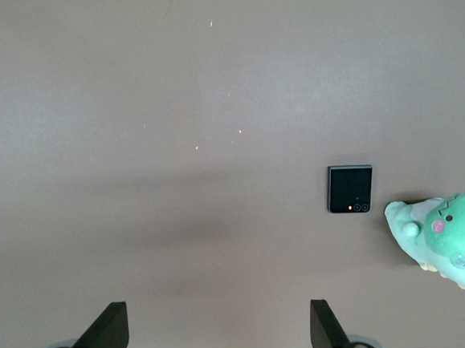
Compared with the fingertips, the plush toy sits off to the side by 285 mm to the right.
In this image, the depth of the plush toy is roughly 403 mm.
